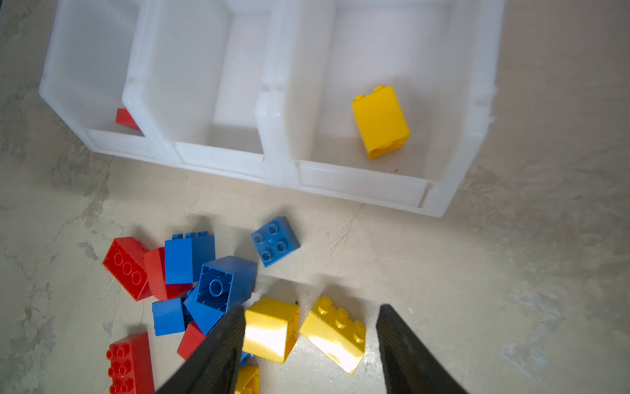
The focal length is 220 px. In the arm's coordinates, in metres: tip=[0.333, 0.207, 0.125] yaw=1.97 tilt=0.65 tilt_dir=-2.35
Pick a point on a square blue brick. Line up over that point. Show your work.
Square blue brick: pixel (274, 238)
Spot straight below the gripper: (344, 269)
Gap right in the picture ≈ -0.060 m
Gap up in the picture ≈ 0.026 m
Picture right, in the arm's axes = (cos(yaw), sin(yaw)) = (cos(1.97), sin(1.97)) = (-0.389, 0.921)
Picture up, in the arm's axes = (-sin(yaw), cos(yaw)) = (-0.921, -0.389)
Move = gap right · picture right + gap up · picture up = -0.060 · (-0.389, 0.921) + 0.026 · (-0.921, -0.389) = (-0.001, -0.065) m
Target = tip + move = (0.333, 0.207) + (-0.001, -0.065) = (0.332, 0.142) m
Length of the move = √((-0.001)² + (-0.065)²) = 0.065 m
Lined up before the move (within 0.02 m)? 0.065 ≥ 0.02, so no
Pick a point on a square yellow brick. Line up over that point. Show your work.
Square yellow brick: pixel (377, 110)
Spot straight below the gripper: (344, 269)
Gap right in the picture ≈ 0.034 m
Gap up in the picture ≈ 0.118 m
Picture right, in the arm's axes = (cos(yaw), sin(yaw)) = (cos(1.97), sin(1.97)) = (-0.389, 0.921)
Picture up, in the arm's axes = (-sin(yaw), cos(yaw)) = (-0.921, -0.389)
Move = gap right · picture right + gap up · picture up = 0.034 · (-0.389, 0.921) + 0.118 · (-0.921, -0.389) = (-0.122, -0.015) m
Target = tip + move = (0.333, 0.207) + (-0.122, -0.015) = (0.211, 0.192) m
Length of the move = √((-0.122)² + (-0.015)²) = 0.123 m
Lined up before the move (within 0.02 m)? 0.123 ≥ 0.02, so no
